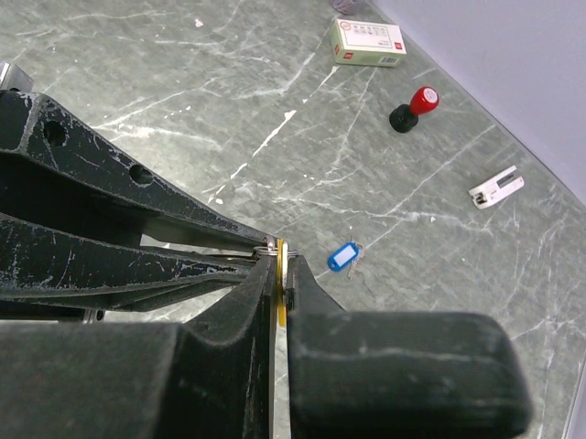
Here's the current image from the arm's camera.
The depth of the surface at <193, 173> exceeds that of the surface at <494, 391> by 40.0 cm.
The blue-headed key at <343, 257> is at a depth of 46.9 cm.
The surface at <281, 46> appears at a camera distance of 53.2 cm.
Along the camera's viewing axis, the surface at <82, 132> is 12.0 cm out.
